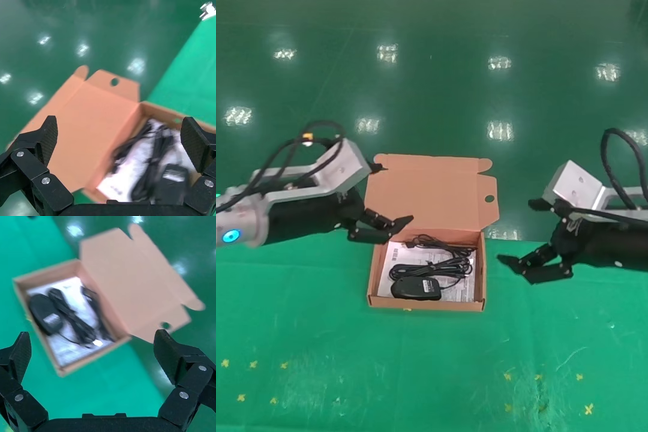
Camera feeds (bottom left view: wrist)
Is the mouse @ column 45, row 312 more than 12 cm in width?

No

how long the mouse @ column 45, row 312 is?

10.3 cm

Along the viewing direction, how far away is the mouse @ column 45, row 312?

44.7 cm

